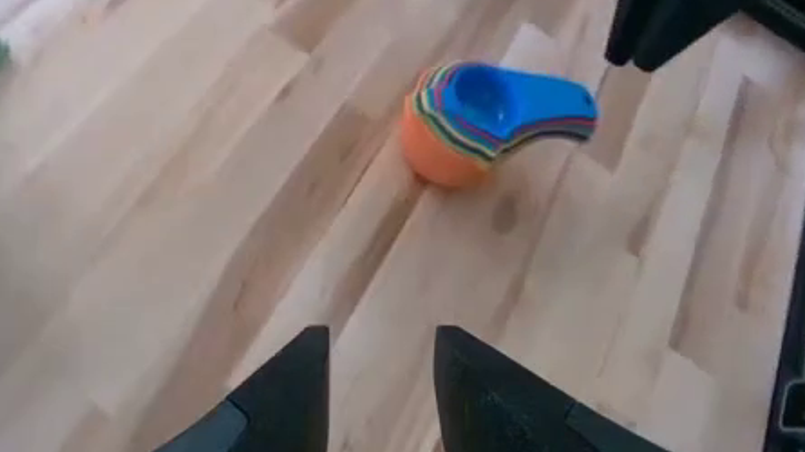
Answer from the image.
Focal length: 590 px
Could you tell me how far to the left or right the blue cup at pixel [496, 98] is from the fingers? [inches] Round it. right by 4
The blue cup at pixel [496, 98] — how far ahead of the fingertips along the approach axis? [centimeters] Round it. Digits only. 32
